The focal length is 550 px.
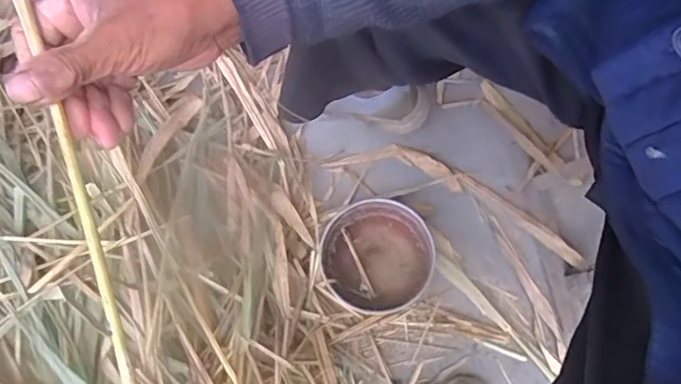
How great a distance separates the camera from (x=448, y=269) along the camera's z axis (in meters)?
0.83

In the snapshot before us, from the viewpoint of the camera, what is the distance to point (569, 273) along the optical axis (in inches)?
31.51

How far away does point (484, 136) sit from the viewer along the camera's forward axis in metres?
0.90

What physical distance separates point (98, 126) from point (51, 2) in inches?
2.82

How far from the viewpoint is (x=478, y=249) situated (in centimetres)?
85.8

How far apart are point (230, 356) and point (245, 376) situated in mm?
32

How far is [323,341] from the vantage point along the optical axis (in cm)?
76.9

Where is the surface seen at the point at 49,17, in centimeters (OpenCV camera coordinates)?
(-16.2, -9.8, 30.8)

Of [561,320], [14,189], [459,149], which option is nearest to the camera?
[14,189]

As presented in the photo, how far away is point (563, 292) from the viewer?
80.0 centimetres

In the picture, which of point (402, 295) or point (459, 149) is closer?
point (402, 295)

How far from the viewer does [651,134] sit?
0.27m

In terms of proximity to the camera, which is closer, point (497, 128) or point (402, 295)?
point (402, 295)

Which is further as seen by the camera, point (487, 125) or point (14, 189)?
point (487, 125)

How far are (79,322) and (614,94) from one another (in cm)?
64.0

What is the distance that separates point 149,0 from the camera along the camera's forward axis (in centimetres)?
30.7

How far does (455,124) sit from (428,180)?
12.8 centimetres

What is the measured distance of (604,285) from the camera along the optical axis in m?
0.44

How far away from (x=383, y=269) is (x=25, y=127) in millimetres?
577

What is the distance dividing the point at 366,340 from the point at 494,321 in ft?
0.62

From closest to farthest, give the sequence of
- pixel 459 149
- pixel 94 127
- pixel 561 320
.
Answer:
1. pixel 94 127
2. pixel 561 320
3. pixel 459 149

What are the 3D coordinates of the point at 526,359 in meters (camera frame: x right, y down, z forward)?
(0.269, 0.242, 0.797)

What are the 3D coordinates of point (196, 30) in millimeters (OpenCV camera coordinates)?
(-82, -92, 314)
